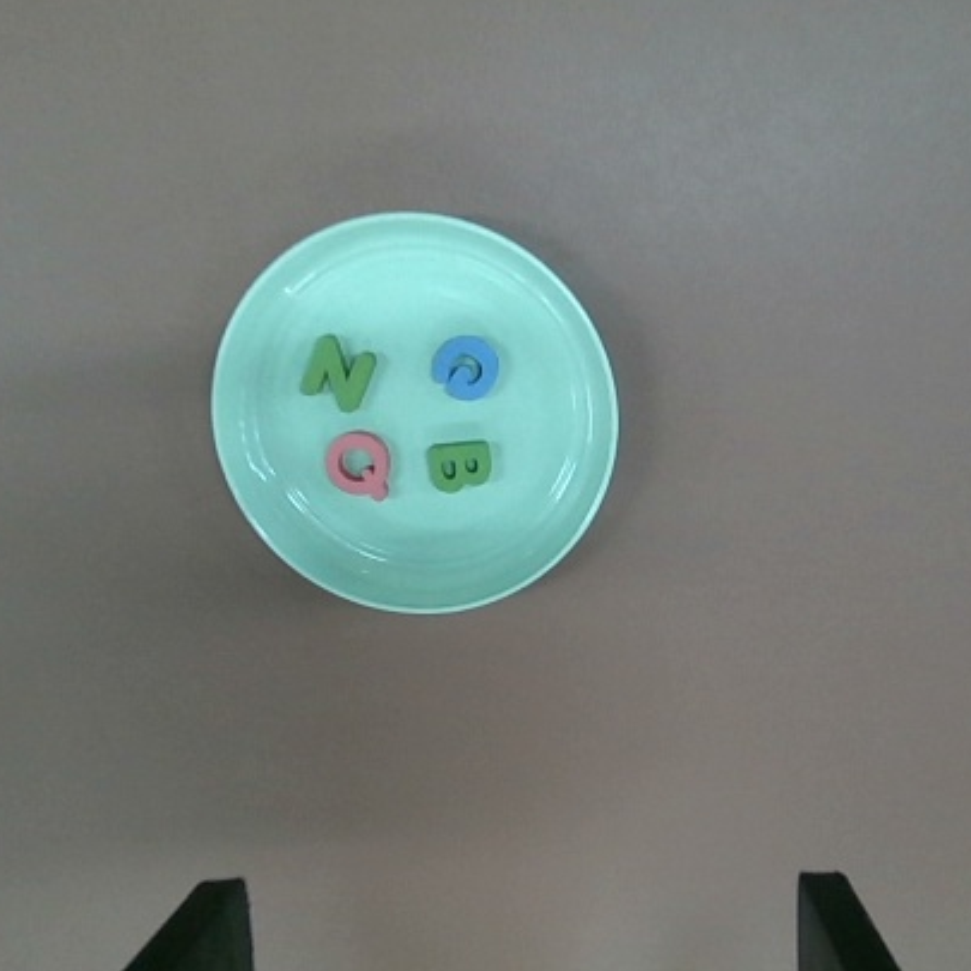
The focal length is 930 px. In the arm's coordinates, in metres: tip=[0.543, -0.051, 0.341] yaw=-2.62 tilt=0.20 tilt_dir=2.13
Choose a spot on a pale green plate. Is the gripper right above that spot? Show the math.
Pale green plate: at (535, 514)
Going straight down, the gripper lands at: (552, 469)
Gap right in the picture ≈ -0.008 m
Gap up in the picture ≈ -0.023 m
Picture right, in the arm's axes = (cos(yaw), sin(yaw)) = (cos(-2.62), sin(-2.62)) = (-0.867, -0.498)
Picture up, in the arm's axes = (-sin(yaw), cos(yaw)) = (0.498, -0.867)
Move = gap right * picture right + gap up * picture up = -0.008 * (-0.867, -0.498) + (-0.023) * (0.498, -0.867) = (-0.005, 0.024) m
Goal = tip + move = (0.543, -0.051) + (-0.005, 0.024) = (0.538, -0.027) m
Length of the move = sqrt((-0.005)^2 + 0.024^2) = 0.025 m
Lined up (within 0.02 m)? 0.025 >= 0.02, so no
